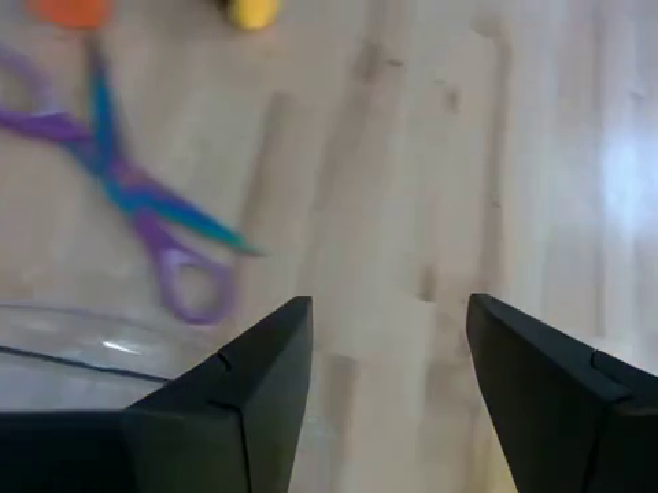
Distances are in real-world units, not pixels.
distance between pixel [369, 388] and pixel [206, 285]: 11 centimeters
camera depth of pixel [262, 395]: 7 centimeters
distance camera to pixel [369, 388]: 27 centimeters
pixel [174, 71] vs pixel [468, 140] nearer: pixel [174, 71]
